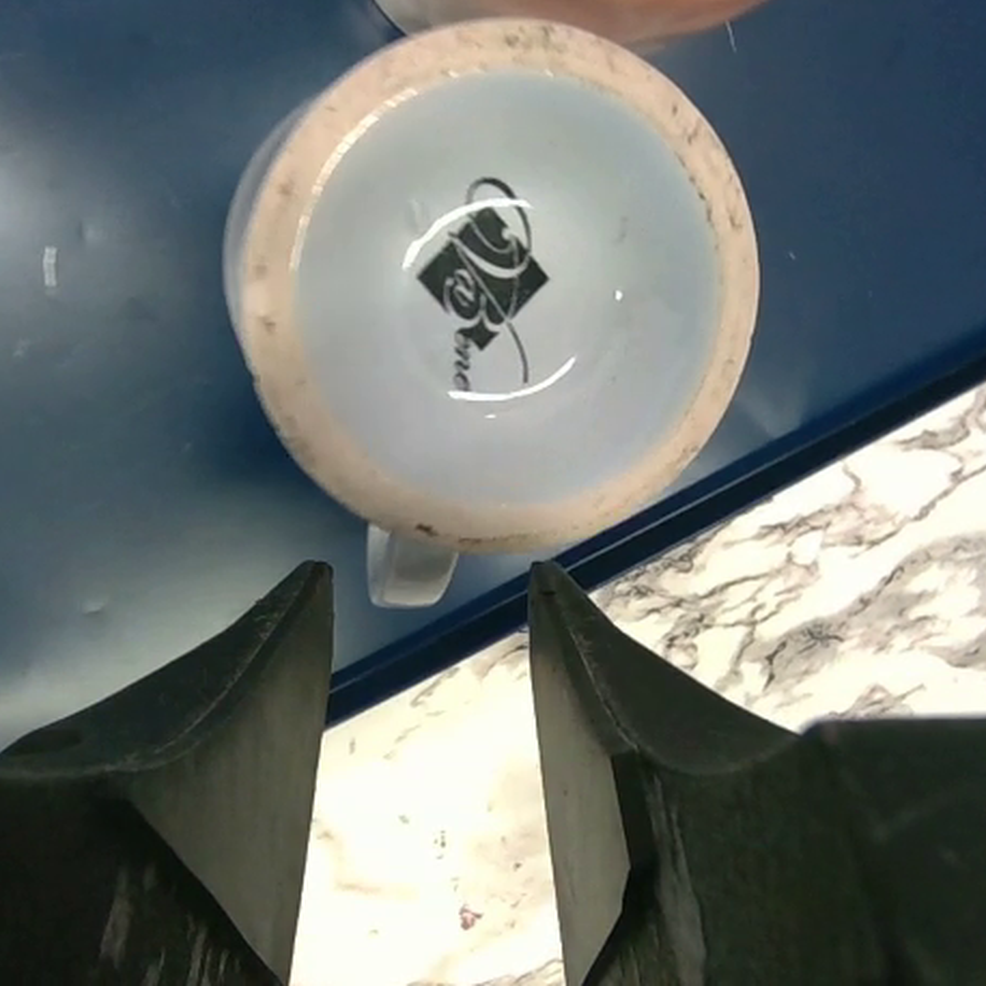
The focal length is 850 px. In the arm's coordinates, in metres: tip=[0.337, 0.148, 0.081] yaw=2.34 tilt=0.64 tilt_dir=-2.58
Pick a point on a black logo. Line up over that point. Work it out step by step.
Black logo: at (485, 274)
Where the gripper would land: (402, 493)
Offset right in the picture ≈ 0.007 m
Offset up in the picture ≈ 0.053 m
Picture right, in the arm's axes = (cos(yaw), sin(yaw)) = (cos(2.34), sin(2.34)) = (-0.696, 0.718)
Picture up, in the arm's axes = (-sin(yaw), cos(yaw)) = (-0.718, -0.696)
Move = offset right * picture right + offset up * picture up = 0.007 * (-0.696, 0.718) + 0.053 * (-0.718, -0.696) = (-0.043, -0.032) m
Goal = tip + move = (0.337, 0.148) + (-0.043, -0.032) = (0.294, 0.116) m
Length of the move = sqrt((-0.043)^2 + (-0.032)^2) = 0.054 m
Lined up before the move (within 0.02 m)? 0.054 >= 0.02, so no
